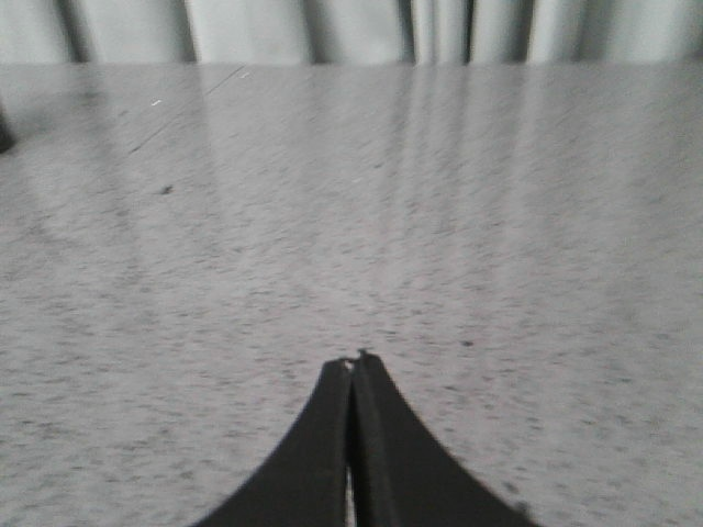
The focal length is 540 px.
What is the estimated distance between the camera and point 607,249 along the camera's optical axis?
0.859 ft

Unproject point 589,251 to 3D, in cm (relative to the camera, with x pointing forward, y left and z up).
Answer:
(26.2, -11.3, 0.0)

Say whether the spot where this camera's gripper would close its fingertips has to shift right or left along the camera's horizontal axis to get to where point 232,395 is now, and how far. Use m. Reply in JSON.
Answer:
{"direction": "left", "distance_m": 0.045}

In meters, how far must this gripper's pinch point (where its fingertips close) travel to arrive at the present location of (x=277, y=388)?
0.09

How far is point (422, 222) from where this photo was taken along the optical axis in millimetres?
291

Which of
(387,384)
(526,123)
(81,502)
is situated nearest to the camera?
(387,384)

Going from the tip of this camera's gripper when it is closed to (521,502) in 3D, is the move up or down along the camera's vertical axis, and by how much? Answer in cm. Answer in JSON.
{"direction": "down", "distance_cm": 4.0}

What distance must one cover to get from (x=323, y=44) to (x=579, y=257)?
1.461 feet

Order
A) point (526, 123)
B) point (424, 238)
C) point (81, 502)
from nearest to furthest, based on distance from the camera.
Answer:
point (81, 502), point (424, 238), point (526, 123)

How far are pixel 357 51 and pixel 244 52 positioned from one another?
0.409ft

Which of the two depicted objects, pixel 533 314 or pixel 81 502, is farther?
pixel 533 314

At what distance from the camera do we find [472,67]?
0.55 metres

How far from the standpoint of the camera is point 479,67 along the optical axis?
54.6 centimetres

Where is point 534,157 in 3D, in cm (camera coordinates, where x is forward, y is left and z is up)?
(35.7, -11.8, 6.3)

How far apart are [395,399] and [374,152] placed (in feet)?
0.98

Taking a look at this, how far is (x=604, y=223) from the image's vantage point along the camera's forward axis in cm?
28.3

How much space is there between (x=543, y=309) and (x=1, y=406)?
8.25 inches

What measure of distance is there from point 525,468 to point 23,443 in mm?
162

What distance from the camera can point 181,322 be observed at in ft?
0.75

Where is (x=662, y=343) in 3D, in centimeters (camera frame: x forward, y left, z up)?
(20.7, -11.7, -3.5)

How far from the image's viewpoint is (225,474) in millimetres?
166

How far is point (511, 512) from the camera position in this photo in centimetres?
6.3

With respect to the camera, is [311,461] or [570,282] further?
[570,282]

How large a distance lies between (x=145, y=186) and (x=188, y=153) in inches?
2.15

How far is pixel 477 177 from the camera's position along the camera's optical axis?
1.101 ft

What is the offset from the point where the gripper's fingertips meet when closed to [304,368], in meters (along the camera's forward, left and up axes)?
(0.085, 0.020, -0.012)

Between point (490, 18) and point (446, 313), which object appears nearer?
point (446, 313)
